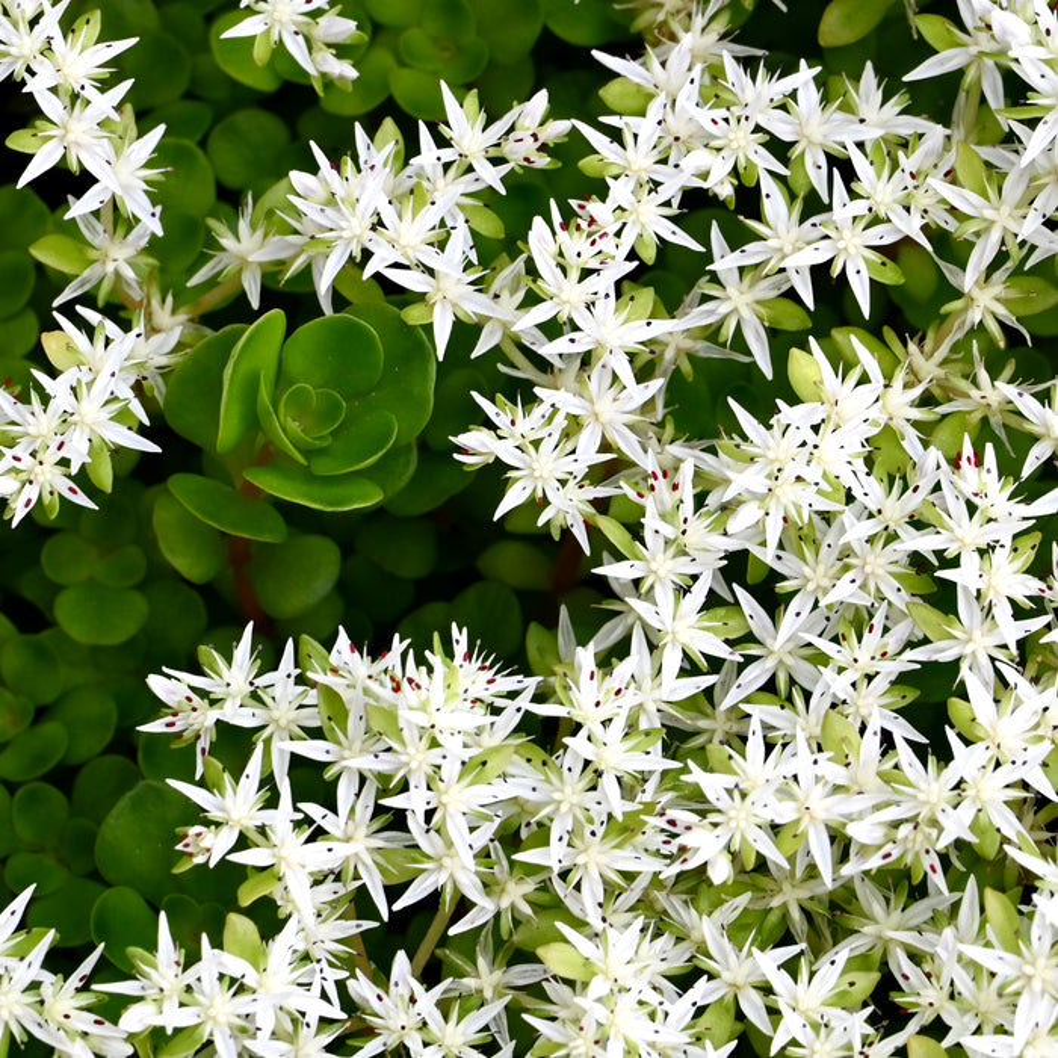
Give the depth of the fleshy leaf at column 228, row 508 relative to the camera.
23.7 centimetres.
Give the depth of the green leaf at column 248, row 378 relative to the camera.
23.1 centimetres.
Give the depth of the plant stem at column 433, row 934 relative to the camera.
23.0 centimetres.
Give the depth of the round green leaf at column 315, row 487 relative to the camera.
23.4 centimetres.
Give the depth of the rosette of leaves at column 301, row 416 relative to the camera.
23.6 centimetres.
Give the depth of point column 984, row 866 relative to the camera.
23.1 centimetres.
